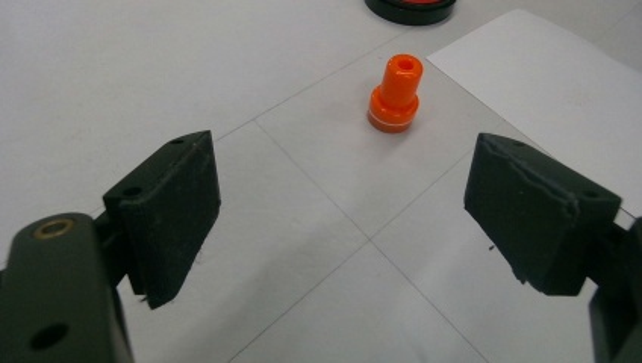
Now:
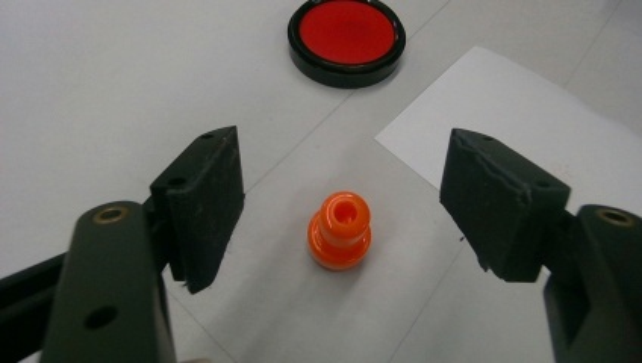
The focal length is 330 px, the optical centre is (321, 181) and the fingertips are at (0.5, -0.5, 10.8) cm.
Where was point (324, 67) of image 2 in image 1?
[390, 3]
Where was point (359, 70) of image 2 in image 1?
[418, 8]
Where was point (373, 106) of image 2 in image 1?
[427, 38]
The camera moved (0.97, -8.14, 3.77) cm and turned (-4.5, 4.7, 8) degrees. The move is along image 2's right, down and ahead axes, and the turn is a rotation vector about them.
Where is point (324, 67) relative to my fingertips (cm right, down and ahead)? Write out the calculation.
Match in image 1: (390, 3)
Lens distortion: small
With the camera's turn undone = (390, 3) rotated by (4.5, -4.7, -8) degrees = (337, -36)
Shift in y = -36 - 67 = -103 px
Pixels from centre = -36 - 181 = -217 px
Depth = (focal length * move down - pixels from centre * move ahead) / shift = (330 * (-8.14) - (-217) * 3.77) / (-103) = (-2686.2 - (-818.09)) / (-103) = -1868.11 / (-103) = 18.1 cm
Right of the camera = (x - centre x) * depth / focal length = (324 - 321) * 18.1 / 330 = 0.2 cm
Down from the camera = (y - centre y) * depth / focal length = (67 - 181) * 18.1 / 330 = -6.3 cm
Offset = (right, down, depth) - fingertips = (0.2, -6.3, 18.1) - (0.5, -0.5, 10.8) = (-0.3, -5.8, 7.3) cm
Is that point where the fingertips would close? no
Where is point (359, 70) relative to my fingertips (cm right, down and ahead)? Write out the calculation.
Match in image 1: (418, 8)
Lens distortion: small
With the camera's turn undone = (418, 8) rotated by (4.5, -4.7, -8) degrees = (366, -33)
Shift in y = -33 - 70 = -103 px
Pixels from centre = -33 - 181 = -214 px
Depth = (focal length * move down - pixels from centre * move ahead) / shift = (330 * (-8.14) - (-214) * 3.77) / (-103) = (-2686.2 - (-806.78)) / (-103) = -1879.42 / (-103) = 18.2 cm
Right of the camera = (x - centre x) * depth / focal length = (359 - 321) * 18.2 / 330 = 2.1 cm
Down from the camera = (y - centre y) * depth / focal length = (70 - 181) * 18.2 / 330 = -6.1 cm
Offset = (right, down, depth) - fingertips = (2.1, -6.1, 18.2) - (0.5, -0.5, 10.8) = (1.6, -5.6, 7.4) cm
Is that point where the fingertips would close? no
